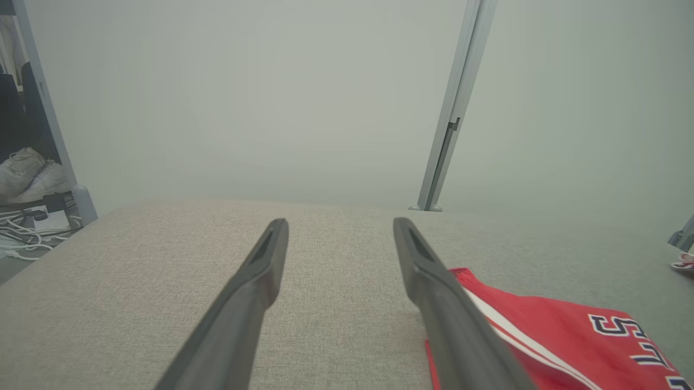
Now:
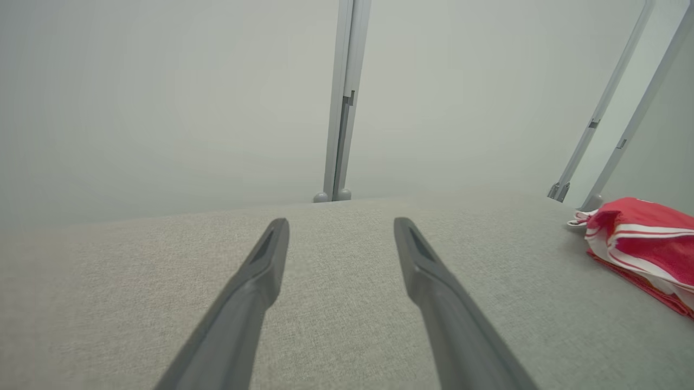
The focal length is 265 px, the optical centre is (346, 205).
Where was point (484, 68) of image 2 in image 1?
[599, 101]
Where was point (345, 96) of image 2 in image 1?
[450, 122]
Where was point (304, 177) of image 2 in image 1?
[403, 190]
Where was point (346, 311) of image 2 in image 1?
hidden
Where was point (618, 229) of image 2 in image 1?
out of view
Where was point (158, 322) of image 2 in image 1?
[327, 263]
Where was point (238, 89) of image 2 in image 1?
[363, 113]
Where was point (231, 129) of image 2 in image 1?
[352, 144]
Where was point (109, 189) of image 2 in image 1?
[259, 180]
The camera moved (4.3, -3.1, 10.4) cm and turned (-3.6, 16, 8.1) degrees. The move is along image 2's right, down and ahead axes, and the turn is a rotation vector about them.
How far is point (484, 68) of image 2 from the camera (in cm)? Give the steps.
In image 1: (599, 101)
Lens distortion: too large to triangulate
Estimated depth ≈ 72.6 cm
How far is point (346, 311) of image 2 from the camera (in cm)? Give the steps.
In image 1: hidden, so can't triangulate
Estimated depth ≈ 22.0 cm
